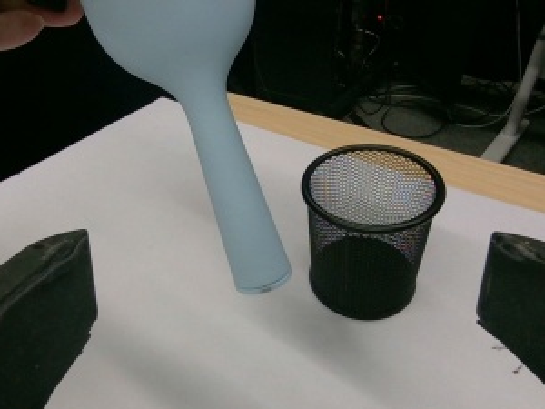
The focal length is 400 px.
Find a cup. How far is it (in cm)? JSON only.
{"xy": [369, 237], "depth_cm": 23.4}
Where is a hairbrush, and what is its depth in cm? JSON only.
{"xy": [229, 182], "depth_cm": 19.0}
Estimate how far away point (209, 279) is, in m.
0.34
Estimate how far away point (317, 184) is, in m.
0.28
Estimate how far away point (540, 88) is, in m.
1.66
